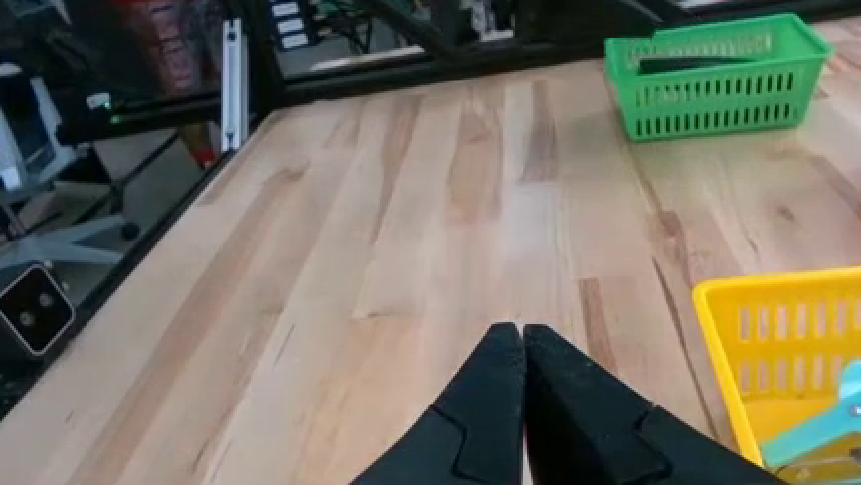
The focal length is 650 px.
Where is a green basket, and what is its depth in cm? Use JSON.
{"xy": [734, 96], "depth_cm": 46.3}
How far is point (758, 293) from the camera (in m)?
0.248
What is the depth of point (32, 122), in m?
1.919
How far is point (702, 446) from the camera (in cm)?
6.6
